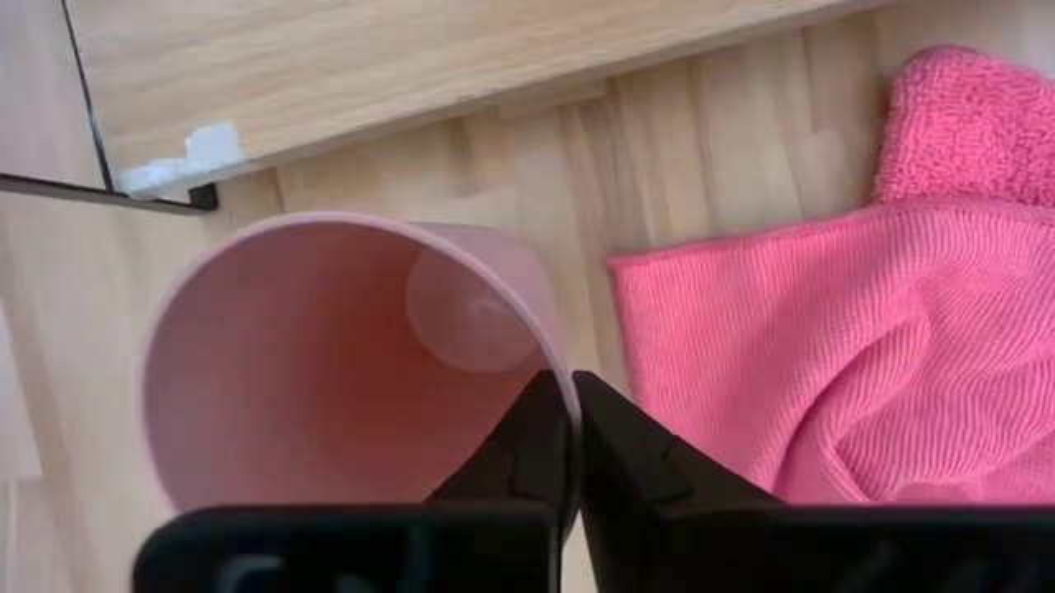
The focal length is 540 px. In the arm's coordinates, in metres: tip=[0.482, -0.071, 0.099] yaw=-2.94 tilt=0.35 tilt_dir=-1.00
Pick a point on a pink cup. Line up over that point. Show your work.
Pink cup: pixel (353, 338)
Where the gripper would land: (585, 341)
Offset right in the image ≈ -0.064 m
Offset up in the image ≈ 0.007 m
Image right, in the arm's axes = (cos(yaw), sin(yaw)) = (cos(-2.94), sin(-2.94)) = (-0.980, -0.200)
Image up, in the arm's axes = (-sin(yaw), cos(yaw)) = (0.200, -0.980)
Move = offset right * image right + offset up * image up = -0.064 * (-0.980, -0.200) + 0.007 * (0.200, -0.980) = (0.064, 0.006) m
Target = tip + move = (0.482, -0.071) + (0.064, 0.006) = (0.546, -0.065) m
Length of the move = sqrt(0.064^2 + 0.006^2) = 0.064 m
Already lined up (within 0.02 m)? 0.064 >= 0.02, so no
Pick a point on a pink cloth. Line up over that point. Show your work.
Pink cloth: pixel (968, 145)
Where the gripper would land: (585, 341)
Offset right in the image ≈ 0.125 m
Offset up in the image ≈ 0.069 m
Image right, in the arm's axes = (cos(yaw), sin(yaw)) = (cos(-2.94), sin(-2.94)) = (-0.980, -0.200)
Image up, in the arm's axes = (-sin(yaw), cos(yaw)) = (0.200, -0.980)
Move = offset right * image right + offset up * image up = 0.125 * (-0.980, -0.200) + 0.069 * (0.200, -0.980) = (-0.109, -0.093) m
Target = tip + move = (0.482, -0.071) + (-0.109, -0.093) = (0.373, -0.164) m
Length of the move = sqrt((-0.109)^2 + (-0.093)^2) = 0.143 m
Already lined up (within 0.02 m)? 0.143 >= 0.02, so no
